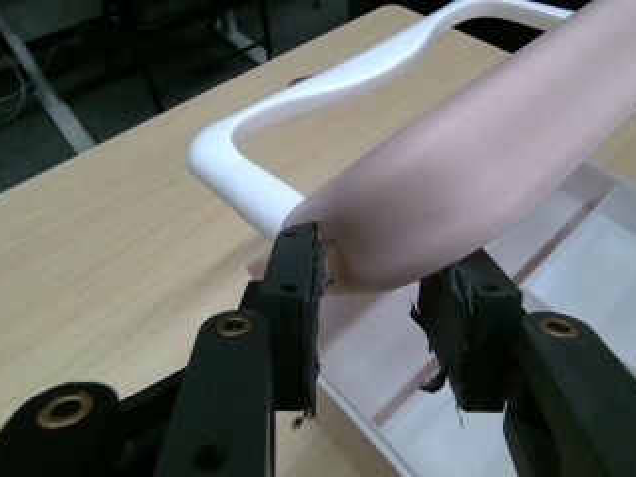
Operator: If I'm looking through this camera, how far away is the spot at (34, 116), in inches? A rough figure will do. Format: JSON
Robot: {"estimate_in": 61}
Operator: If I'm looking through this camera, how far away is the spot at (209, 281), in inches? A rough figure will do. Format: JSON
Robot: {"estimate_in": 15}
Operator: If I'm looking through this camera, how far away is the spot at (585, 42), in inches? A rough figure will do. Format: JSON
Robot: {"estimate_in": 4}
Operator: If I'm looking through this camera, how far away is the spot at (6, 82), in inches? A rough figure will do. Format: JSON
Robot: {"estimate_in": 65}
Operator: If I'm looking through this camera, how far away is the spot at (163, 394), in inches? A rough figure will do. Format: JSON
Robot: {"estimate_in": 3}
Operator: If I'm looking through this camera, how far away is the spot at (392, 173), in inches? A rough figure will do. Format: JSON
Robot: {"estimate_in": 3}
